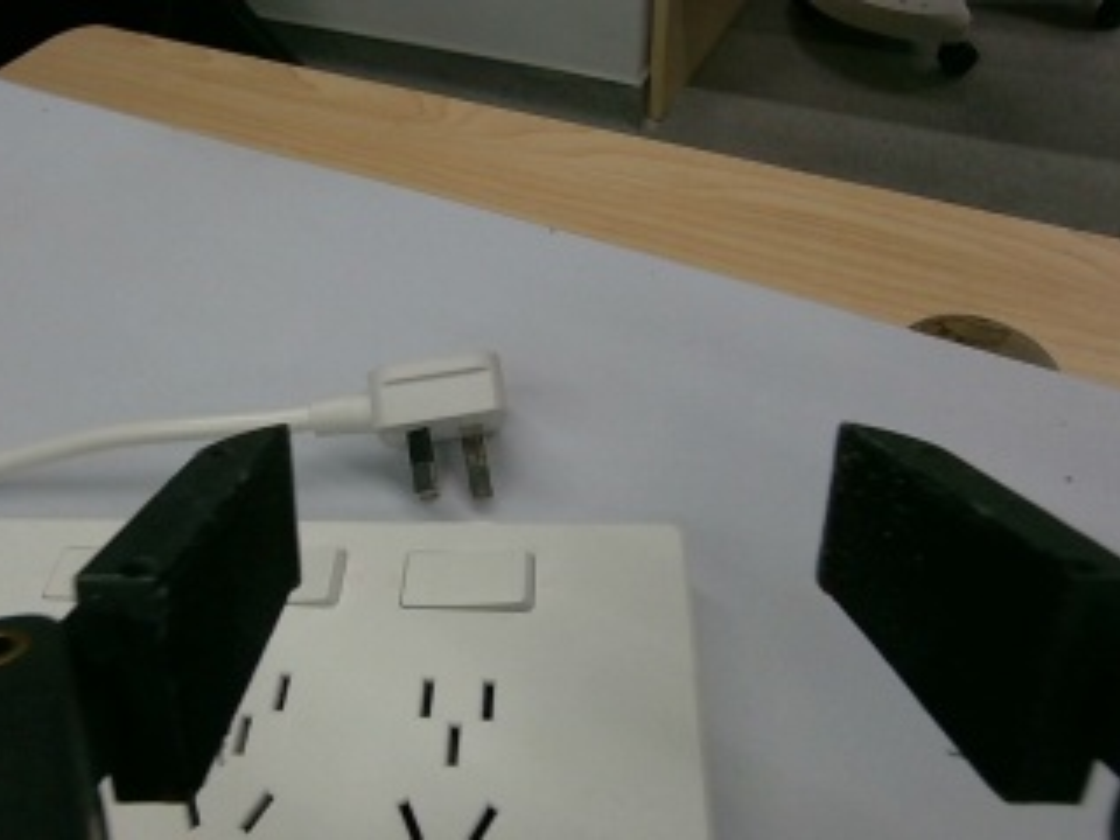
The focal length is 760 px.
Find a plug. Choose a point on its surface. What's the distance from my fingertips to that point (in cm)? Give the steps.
Where the fingertips would meet: at (552, 463), depth ≈ 11.2 cm
Plug: at (435, 397), depth ≈ 19.6 cm
Forward = object depth - fingertip depth = 19.6 - 11.2 = 8.4 cm
Right of the fingertips ≈ -2.3 cm
Down from the fingertips ≈ -1.2 cm
Total distance = sqrt(forward^2 + right^2 + down^2) = sqrt(8.4^2 + (-2.3)^2 + (-1.2)^2) = 8.8 cm
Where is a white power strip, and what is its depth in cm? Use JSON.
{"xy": [470, 708], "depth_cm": 15.4}
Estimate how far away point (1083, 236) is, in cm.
28.3
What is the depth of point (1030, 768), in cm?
6.9
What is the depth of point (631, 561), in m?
0.170
